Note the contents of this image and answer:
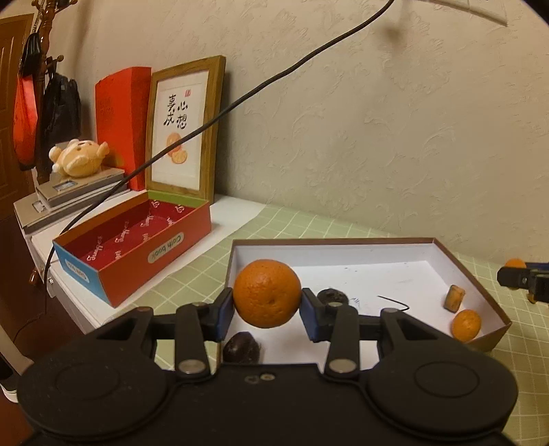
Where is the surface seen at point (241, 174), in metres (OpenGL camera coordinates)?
(-0.068, 0.140, -0.608)

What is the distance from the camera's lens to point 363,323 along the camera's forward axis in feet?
0.315

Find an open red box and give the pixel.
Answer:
(137, 240)

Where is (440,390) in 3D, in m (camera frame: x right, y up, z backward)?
(0.042, -0.038, -0.043)

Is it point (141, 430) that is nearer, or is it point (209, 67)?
point (141, 430)

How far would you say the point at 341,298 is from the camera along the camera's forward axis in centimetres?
27.8

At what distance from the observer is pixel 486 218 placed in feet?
1.223

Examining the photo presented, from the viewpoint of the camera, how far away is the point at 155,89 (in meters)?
0.572

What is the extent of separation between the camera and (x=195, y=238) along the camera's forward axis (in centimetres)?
41.9

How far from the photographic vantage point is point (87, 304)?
0.275 metres

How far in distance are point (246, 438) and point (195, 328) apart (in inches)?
1.97

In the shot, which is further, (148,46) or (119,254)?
(148,46)

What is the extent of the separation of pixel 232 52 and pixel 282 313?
58.4 cm

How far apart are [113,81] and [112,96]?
0.151 feet

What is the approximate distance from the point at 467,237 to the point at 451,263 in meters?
0.159

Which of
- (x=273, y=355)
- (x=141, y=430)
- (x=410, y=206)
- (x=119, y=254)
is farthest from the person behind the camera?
(x=410, y=206)

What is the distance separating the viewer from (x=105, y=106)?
60.5 centimetres

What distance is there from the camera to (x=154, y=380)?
0.051 m
